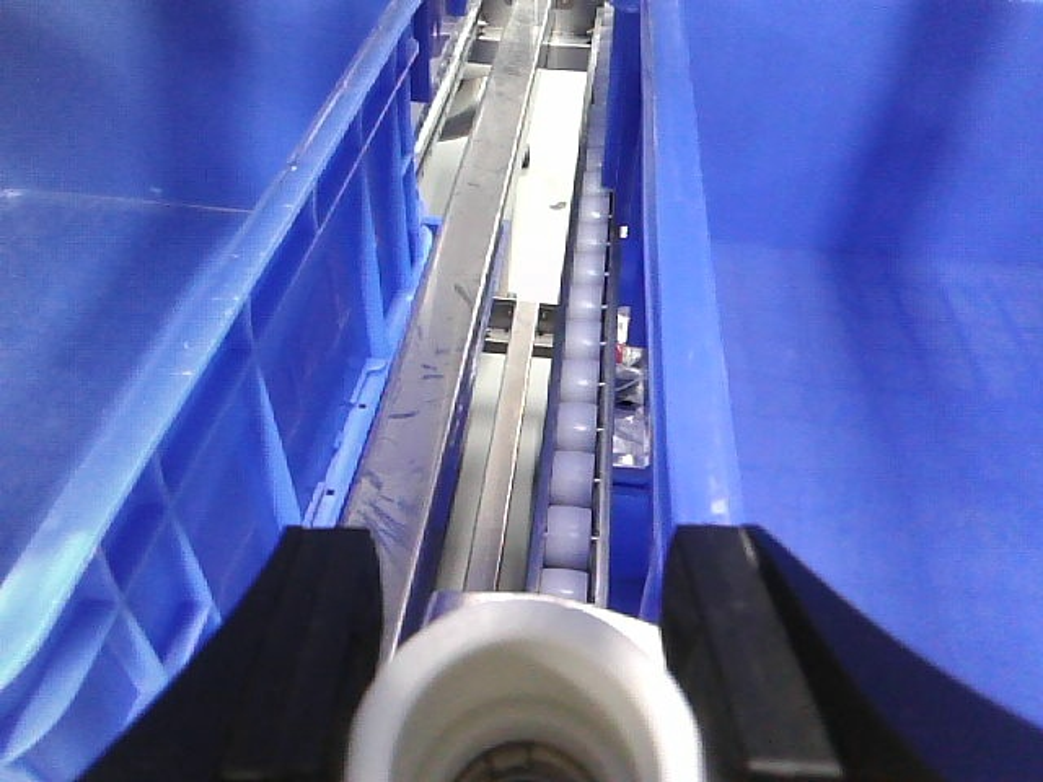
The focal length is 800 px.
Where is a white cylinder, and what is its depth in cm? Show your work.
Position in the image: (523, 686)
Edges: (370, 686), (678, 686)
Size in the image = 678 - 370 = 308 px
Actual size ~ 3.4 cm
Distance from the camera = focal length * actual size / size in the image = 800 * 3.4 / 308 = 8.8 cm
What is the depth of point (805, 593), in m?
0.088
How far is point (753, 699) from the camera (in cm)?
7.6
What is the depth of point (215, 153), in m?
0.533
